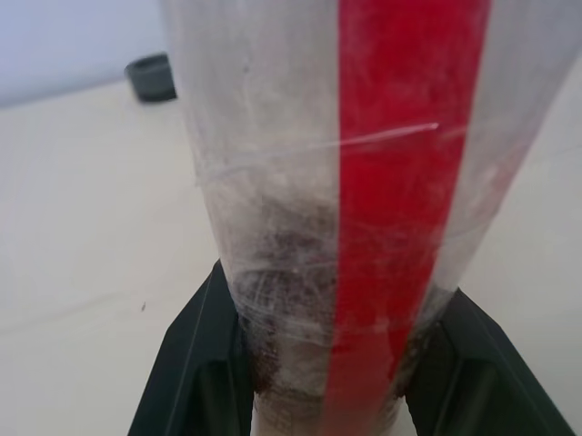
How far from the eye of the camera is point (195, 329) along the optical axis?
61mm

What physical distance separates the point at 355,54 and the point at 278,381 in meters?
0.064

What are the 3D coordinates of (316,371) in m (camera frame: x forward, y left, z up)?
(0.062, -0.004, -0.026)

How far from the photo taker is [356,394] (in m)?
0.065

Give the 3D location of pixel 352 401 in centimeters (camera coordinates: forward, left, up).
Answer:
(6.5, -1.1, -3.4)

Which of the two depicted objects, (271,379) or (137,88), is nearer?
(271,379)

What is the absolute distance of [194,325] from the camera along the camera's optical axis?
6.2 cm

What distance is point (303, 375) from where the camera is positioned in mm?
63

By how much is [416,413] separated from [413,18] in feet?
0.248

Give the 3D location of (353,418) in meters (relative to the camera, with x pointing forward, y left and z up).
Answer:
(0.068, -0.012, -0.038)

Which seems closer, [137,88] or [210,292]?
[210,292]

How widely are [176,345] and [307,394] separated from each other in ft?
0.082

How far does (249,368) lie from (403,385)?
30 millimetres

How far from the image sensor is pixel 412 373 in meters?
0.068

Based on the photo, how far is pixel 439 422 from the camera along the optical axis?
0.063 meters

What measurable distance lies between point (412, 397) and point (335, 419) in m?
0.016

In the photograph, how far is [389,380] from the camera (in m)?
0.066

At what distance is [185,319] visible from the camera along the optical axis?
2.51 inches

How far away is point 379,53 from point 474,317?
0.177 feet

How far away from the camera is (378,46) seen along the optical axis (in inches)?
2.73
